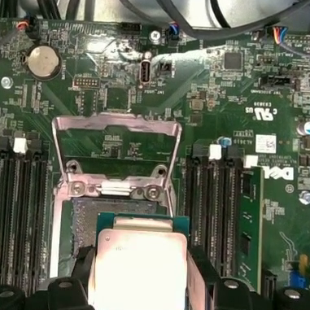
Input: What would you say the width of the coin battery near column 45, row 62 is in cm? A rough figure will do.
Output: 2
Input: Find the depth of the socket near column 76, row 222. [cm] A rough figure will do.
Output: 20
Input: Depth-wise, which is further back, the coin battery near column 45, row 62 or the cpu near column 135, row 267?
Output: coin battery
